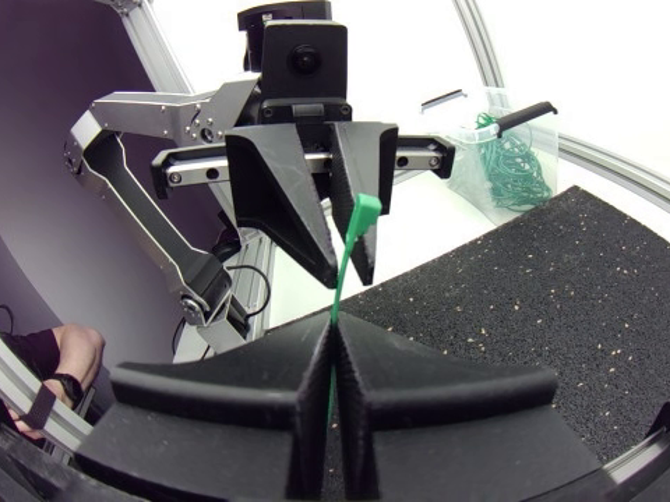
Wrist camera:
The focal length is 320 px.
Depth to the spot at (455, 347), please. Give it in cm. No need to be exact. Estimated at 33 cm.
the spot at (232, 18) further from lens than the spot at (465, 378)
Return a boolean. True
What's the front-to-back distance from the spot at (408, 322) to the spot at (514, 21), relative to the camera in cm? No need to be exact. I'd say 8 cm.
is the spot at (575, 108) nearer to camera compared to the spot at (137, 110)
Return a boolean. False
